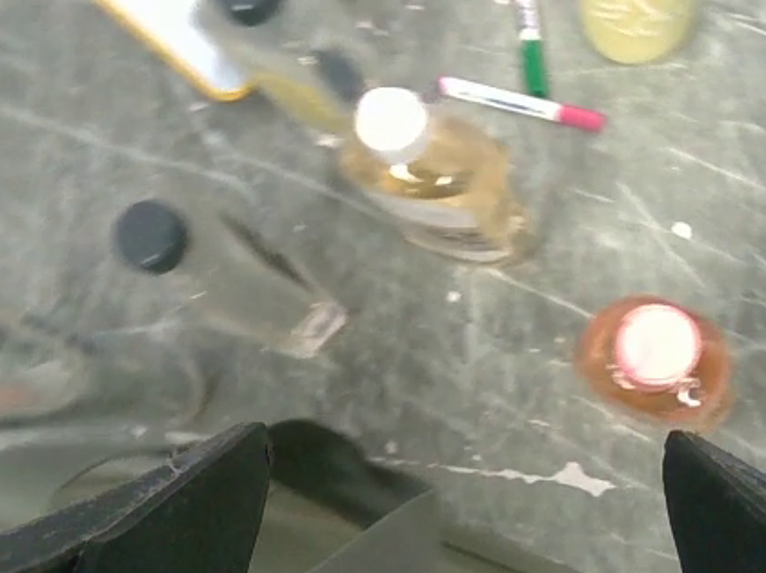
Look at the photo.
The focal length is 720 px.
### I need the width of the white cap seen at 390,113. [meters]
approx. 0.033 meters

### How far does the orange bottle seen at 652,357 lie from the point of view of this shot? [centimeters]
approx. 26.6 centimeters

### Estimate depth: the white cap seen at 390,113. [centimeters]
approx. 31.9 centimeters

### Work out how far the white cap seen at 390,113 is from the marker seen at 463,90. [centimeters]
approx. 20.9 centimeters

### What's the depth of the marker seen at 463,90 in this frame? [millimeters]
approx. 509 millimeters

